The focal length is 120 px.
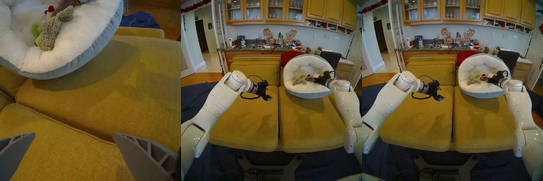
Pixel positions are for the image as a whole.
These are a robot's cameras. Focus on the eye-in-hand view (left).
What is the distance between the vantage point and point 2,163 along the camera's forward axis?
0.192ft

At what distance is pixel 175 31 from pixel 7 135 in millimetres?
3051

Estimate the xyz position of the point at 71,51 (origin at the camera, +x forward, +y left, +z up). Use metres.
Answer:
(0.313, 0.047, 0.104)

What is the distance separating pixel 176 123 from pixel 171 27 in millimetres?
2922

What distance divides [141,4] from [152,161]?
179.30 inches

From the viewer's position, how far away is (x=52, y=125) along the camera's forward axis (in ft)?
1.08

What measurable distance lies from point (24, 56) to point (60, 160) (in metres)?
0.30

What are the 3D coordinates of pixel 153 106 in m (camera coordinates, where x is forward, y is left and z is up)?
(0.334, -0.176, -0.043)

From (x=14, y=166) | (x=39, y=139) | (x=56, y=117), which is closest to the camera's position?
(x=14, y=166)

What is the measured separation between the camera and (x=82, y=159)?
0.26 metres

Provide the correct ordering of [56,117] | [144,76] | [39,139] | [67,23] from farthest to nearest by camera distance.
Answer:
1. [144,76]
2. [56,117]
3. [67,23]
4. [39,139]

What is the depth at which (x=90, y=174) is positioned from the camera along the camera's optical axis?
230 mm

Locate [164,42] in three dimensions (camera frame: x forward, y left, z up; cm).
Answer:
(55.0, -34.8, 22.6)

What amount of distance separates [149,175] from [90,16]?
38.2 cm

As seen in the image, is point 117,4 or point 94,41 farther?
point 117,4

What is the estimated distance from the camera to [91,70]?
0.44 meters

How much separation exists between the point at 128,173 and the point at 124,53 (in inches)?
16.59

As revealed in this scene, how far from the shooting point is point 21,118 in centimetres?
34.3

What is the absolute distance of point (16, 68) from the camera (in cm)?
32.2

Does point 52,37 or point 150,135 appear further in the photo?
point 52,37

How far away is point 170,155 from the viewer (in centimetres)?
6.3

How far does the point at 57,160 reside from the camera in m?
0.25
